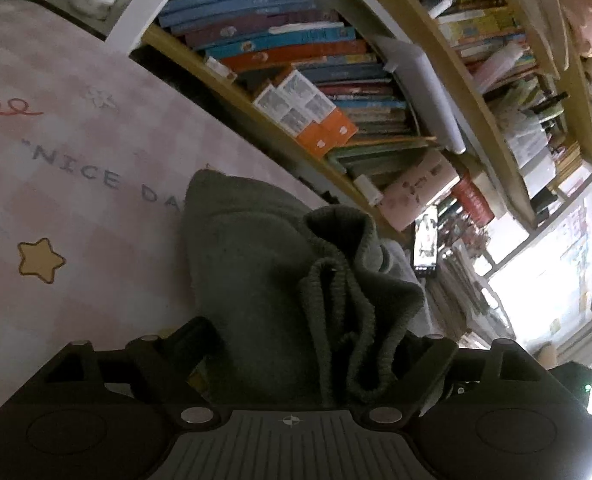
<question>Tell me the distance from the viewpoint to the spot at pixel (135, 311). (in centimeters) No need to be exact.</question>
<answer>14 cm</answer>
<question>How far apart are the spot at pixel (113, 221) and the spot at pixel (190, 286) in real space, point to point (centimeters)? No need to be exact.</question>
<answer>6 cm</answer>
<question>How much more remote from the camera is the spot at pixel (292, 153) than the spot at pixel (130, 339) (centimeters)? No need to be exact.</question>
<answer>40 cm</answer>
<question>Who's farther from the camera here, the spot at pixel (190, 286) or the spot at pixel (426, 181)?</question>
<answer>The spot at pixel (426, 181)</answer>
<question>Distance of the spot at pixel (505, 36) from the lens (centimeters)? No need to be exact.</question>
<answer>43 cm</answer>
